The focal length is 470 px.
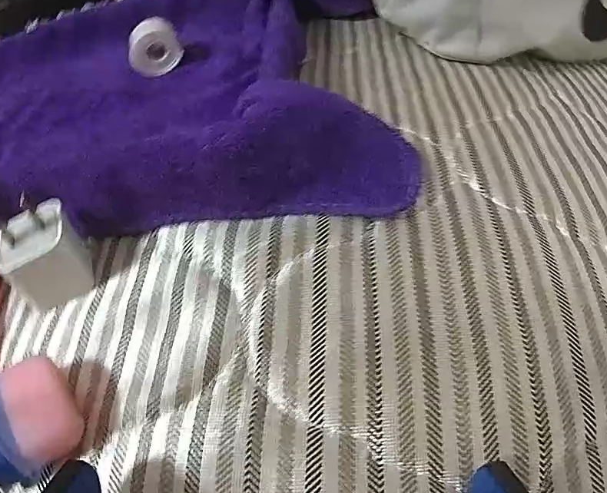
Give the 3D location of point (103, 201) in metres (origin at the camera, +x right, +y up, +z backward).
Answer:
(-0.071, 0.018, -0.159)

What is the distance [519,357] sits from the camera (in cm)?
12.4

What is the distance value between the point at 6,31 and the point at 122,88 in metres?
0.245

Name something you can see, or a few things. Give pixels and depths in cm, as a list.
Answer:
- purple towel [154,149]: 14.7 cm
- pink-and-blue case [18,422]: 10.6 cm
- white tape roll [154,47]: 24.7 cm
- white charger [43,254]: 13.7 cm

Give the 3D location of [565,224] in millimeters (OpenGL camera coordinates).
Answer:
(98, 12, -158)

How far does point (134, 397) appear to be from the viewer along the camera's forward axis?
127mm

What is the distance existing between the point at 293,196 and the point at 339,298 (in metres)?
0.040

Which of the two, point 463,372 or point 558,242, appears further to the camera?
point 558,242

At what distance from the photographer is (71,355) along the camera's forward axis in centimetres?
13.9

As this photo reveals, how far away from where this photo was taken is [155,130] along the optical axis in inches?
8.39

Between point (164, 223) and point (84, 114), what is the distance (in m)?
0.121

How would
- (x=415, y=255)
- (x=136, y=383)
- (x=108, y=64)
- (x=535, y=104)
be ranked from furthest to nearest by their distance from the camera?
(x=108, y=64), (x=535, y=104), (x=415, y=255), (x=136, y=383)

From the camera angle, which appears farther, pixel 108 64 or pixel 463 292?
pixel 108 64

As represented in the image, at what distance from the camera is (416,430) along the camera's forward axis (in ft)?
0.371

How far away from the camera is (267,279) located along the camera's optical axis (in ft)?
0.497

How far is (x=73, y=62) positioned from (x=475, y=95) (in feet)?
0.872

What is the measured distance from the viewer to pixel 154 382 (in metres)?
0.129

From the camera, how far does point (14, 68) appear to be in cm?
30.1
